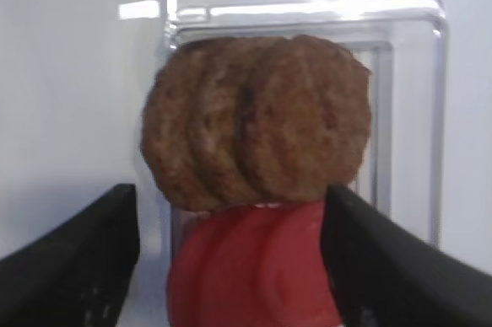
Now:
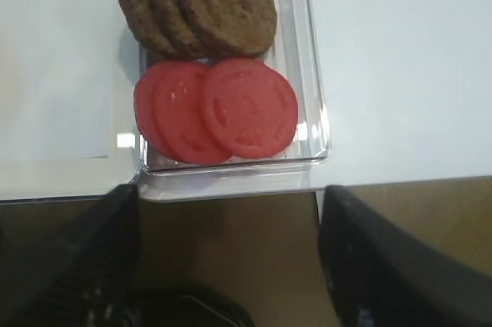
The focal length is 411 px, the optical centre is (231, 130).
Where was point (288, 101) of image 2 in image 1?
hidden
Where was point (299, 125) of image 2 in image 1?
hidden
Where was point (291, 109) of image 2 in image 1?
hidden
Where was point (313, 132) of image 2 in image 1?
hidden
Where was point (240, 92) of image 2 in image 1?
[311, 248]
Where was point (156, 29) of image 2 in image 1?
[198, 189]
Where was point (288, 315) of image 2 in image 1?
hidden
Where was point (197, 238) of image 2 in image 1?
hidden
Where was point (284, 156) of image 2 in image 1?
hidden
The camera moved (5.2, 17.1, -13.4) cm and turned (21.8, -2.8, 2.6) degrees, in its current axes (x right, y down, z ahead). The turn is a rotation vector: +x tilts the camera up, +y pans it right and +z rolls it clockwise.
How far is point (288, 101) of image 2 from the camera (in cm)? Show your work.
Match in image 1: hidden, so can't triangulate
Depth by eye ≈ 33.2 cm
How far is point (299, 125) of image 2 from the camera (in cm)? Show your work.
Match in image 1: hidden, so can't triangulate
Depth by eye ≈ 33.9 cm
